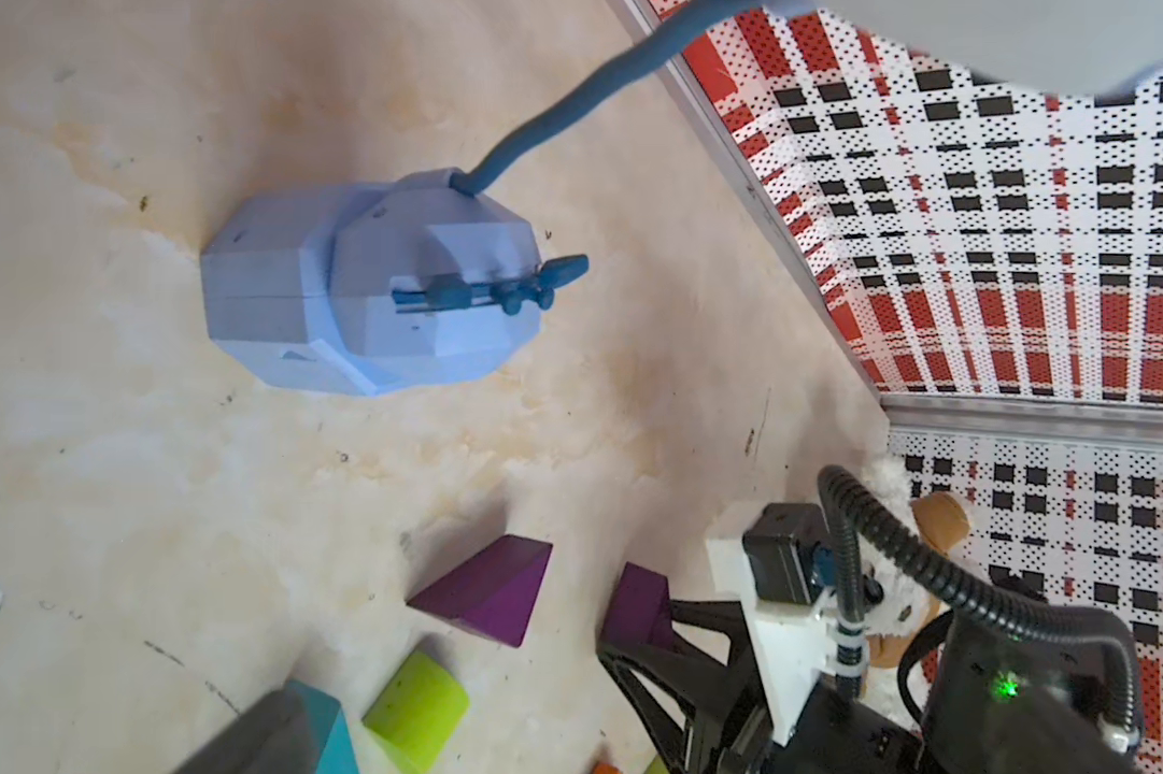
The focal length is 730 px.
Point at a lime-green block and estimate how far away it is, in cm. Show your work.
Position in the image: (419, 708)
Edge pixels: (383, 691), (448, 739)
Apparent size = sqrt((448 - 383)**2 + (739 - 691)**2) = 81 px
Actual size ~ 3.0 cm
Distance from the camera = focal length * actual size / apparent size = 730 * 3.0 / 81 = 27.0 cm
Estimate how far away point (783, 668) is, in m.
0.31
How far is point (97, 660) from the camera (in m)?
0.20
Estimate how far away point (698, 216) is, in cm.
48.1
